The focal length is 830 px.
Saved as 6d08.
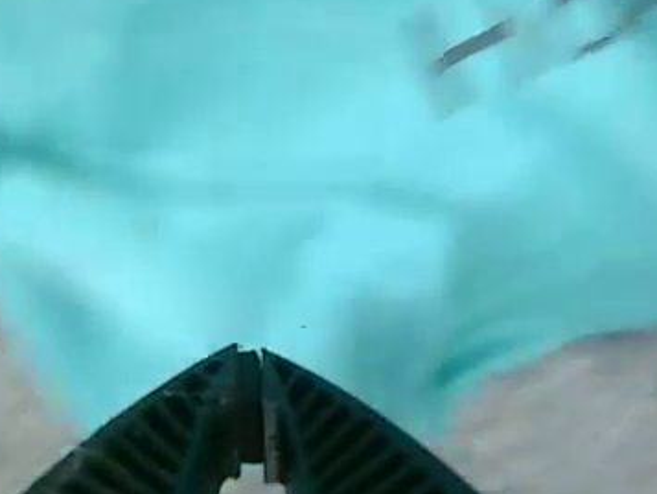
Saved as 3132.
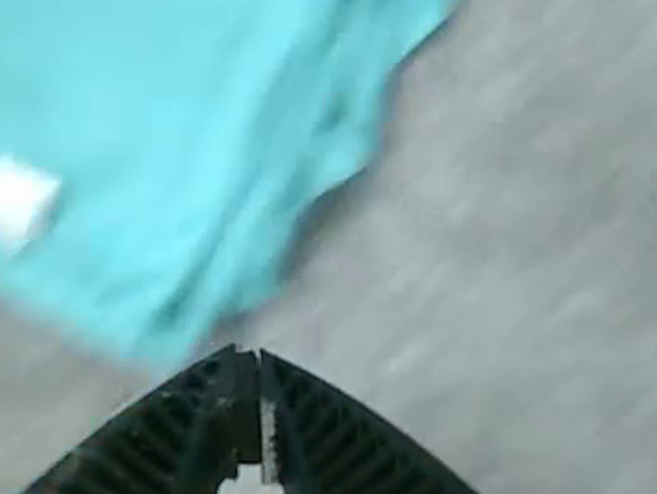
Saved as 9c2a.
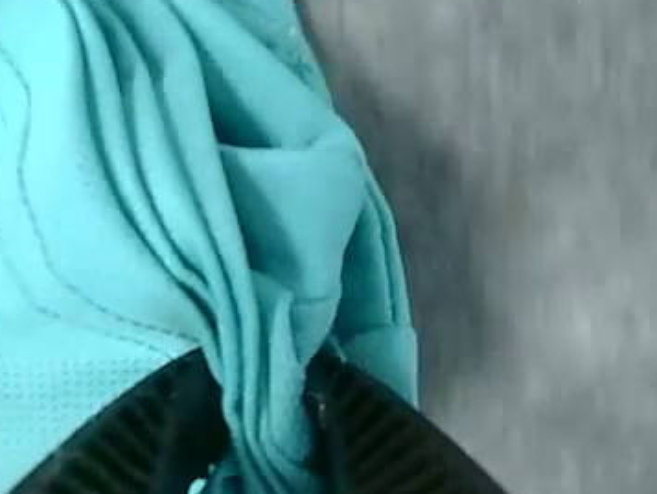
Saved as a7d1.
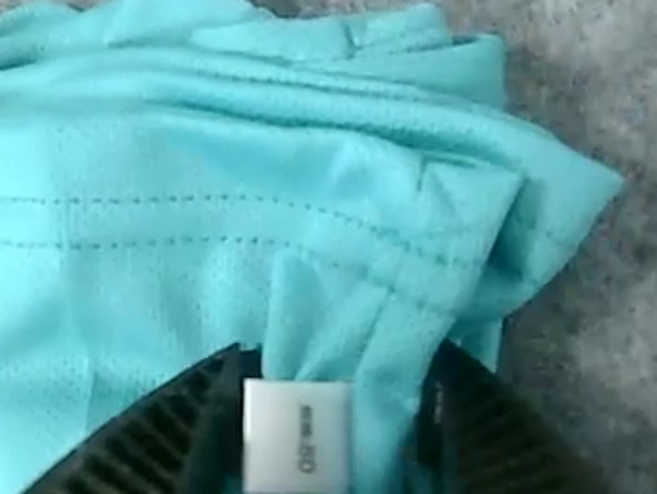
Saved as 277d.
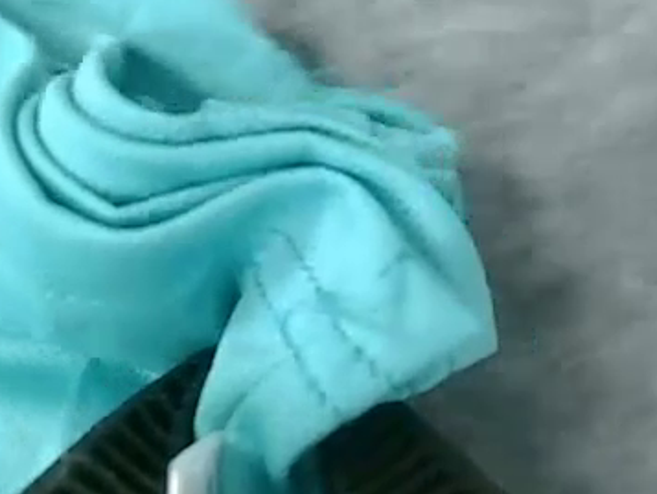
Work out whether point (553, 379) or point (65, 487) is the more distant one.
point (553, 379)
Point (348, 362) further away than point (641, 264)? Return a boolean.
false
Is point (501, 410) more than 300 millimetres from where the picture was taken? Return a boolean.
false
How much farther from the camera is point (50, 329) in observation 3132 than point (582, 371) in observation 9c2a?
66 millimetres
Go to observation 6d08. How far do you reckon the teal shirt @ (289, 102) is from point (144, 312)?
58 millimetres
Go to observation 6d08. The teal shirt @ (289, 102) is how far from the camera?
171 millimetres
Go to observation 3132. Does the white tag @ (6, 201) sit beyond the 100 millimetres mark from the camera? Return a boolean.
true
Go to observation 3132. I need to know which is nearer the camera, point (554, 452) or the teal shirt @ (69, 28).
the teal shirt @ (69, 28)
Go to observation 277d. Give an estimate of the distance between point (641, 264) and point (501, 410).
35 millimetres
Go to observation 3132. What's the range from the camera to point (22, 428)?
231 millimetres
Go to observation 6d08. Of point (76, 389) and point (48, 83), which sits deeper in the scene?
point (76, 389)
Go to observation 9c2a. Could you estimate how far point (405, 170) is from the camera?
156 millimetres
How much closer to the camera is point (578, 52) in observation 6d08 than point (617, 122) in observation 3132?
57 millimetres
